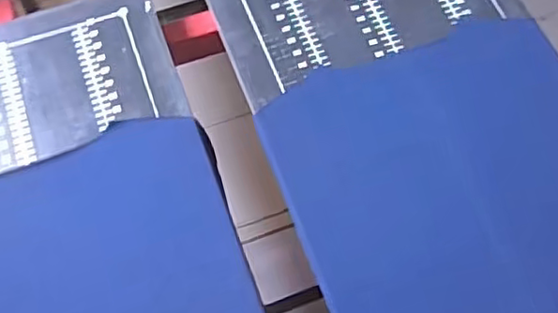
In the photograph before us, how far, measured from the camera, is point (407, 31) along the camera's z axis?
0.834 meters

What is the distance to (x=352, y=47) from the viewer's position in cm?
82.9

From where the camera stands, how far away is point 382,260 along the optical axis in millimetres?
726

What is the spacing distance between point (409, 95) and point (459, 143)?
0.091 m

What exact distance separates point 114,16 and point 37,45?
10.8 centimetres

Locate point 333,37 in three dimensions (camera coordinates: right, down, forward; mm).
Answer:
(74, -160, 834)

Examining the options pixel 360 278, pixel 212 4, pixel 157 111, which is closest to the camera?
pixel 360 278

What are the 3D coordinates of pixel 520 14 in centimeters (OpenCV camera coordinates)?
(33.7, -19.9, 85.4)

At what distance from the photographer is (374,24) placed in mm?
843

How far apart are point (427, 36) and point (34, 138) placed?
52.1 cm

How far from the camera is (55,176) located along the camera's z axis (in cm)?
76.4

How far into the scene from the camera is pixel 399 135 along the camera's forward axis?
78.2 centimetres

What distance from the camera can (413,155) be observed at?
772mm

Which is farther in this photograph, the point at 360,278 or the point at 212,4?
the point at 212,4

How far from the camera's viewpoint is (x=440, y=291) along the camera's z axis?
0.707 meters

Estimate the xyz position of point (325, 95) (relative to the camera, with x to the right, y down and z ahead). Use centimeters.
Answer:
(6.1, -7.9, 80.3)

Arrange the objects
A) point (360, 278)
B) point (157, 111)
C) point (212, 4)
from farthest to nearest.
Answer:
1. point (212, 4)
2. point (157, 111)
3. point (360, 278)

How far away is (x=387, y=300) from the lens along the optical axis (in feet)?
2.322

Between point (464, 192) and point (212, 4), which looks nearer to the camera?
point (464, 192)

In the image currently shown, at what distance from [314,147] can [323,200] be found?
0.069 metres

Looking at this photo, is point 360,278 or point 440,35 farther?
point 440,35

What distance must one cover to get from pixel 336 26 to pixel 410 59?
111 mm

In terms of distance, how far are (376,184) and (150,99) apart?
304mm
